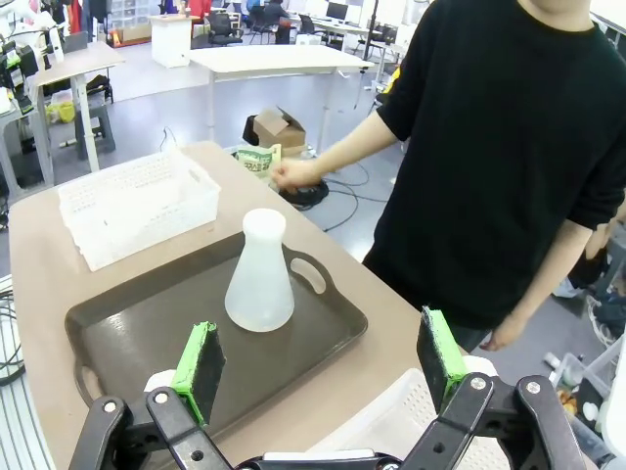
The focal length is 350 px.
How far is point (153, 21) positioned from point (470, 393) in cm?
621.8

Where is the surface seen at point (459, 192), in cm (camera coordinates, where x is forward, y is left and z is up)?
(50.8, -22.2, 7.8)

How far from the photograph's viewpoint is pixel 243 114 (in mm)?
3489

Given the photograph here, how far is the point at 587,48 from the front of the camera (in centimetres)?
29.9

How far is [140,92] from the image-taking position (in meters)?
3.754

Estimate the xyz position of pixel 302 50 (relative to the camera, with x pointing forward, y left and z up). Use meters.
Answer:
(2.247, 0.080, 1.364)

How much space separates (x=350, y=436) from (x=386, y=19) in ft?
19.379

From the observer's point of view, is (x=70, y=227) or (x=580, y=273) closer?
(x=70, y=227)

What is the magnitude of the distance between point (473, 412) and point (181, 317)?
492 millimetres

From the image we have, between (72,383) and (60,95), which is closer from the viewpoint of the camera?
(72,383)

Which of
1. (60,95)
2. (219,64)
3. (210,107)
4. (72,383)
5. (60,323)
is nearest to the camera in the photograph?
(72,383)

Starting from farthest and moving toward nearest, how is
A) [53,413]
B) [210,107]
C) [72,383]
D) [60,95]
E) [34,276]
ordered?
[60,95] → [210,107] → [34,276] → [72,383] → [53,413]

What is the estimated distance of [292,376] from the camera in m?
0.458

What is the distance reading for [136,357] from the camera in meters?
0.435

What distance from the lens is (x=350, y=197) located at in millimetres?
2501

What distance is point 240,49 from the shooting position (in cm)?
203.0

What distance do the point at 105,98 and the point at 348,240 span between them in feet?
10.918

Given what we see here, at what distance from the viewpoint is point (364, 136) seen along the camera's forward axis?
679 mm

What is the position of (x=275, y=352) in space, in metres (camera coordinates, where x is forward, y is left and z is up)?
(0.482, 0.055, -0.154)

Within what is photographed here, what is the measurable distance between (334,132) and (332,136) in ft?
0.357

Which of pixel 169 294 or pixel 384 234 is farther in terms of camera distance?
pixel 384 234

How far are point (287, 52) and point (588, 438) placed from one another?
9.350ft

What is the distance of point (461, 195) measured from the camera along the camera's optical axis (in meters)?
0.506
